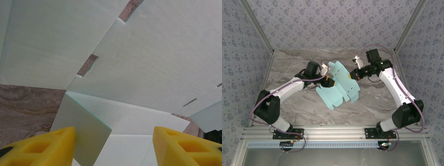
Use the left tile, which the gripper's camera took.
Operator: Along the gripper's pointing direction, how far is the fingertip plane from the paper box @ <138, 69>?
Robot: For the fingertips to be even with the paper box @ <138, 69>, the arm must advance 3.2 centimetres.
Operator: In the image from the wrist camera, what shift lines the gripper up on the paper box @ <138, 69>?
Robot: You point straight at the paper box @ <138, 69> after moving 1.9 centimetres to the right and 3.6 centimetres up.
